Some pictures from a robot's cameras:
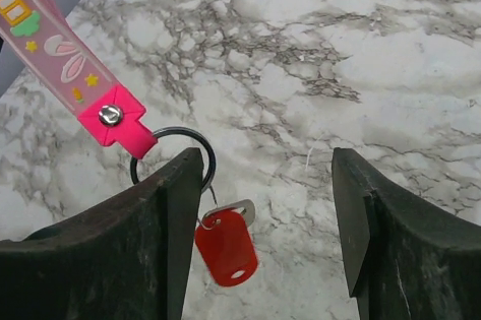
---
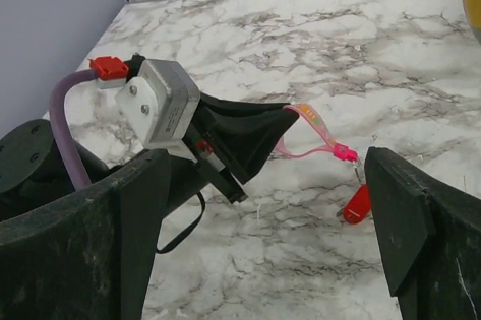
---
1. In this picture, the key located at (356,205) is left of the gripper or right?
right
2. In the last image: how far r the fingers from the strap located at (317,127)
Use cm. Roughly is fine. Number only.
24
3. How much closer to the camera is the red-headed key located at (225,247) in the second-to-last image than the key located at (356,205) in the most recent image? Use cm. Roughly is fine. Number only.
25
